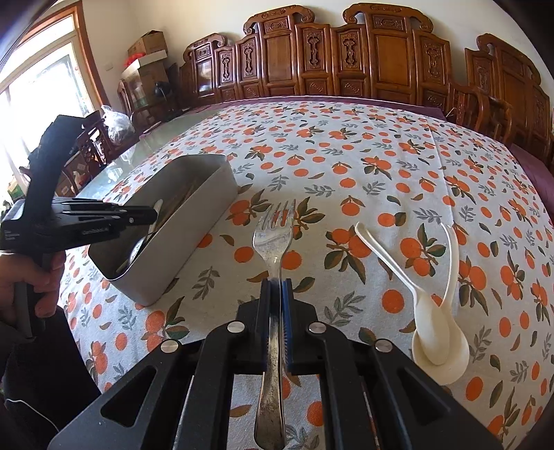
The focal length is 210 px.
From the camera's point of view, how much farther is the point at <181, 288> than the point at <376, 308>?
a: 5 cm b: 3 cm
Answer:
a
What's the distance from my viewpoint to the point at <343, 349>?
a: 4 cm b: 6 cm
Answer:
b
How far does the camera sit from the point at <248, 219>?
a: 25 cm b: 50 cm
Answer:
a
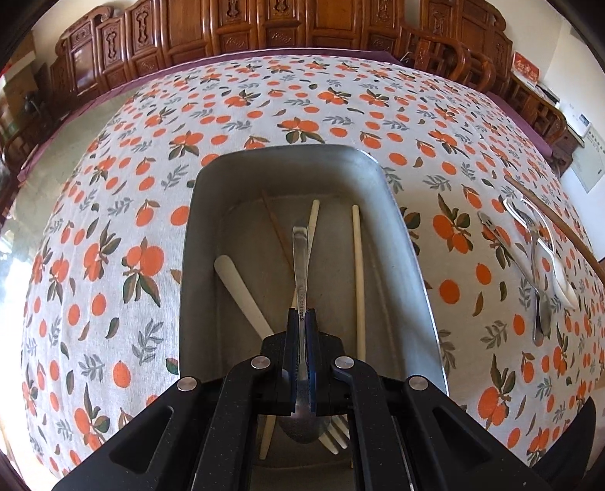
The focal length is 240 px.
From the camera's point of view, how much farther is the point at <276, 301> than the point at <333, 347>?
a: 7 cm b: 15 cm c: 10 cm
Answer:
a
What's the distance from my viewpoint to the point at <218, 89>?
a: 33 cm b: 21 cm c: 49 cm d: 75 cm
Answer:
a
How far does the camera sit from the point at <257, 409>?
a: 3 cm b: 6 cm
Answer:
b
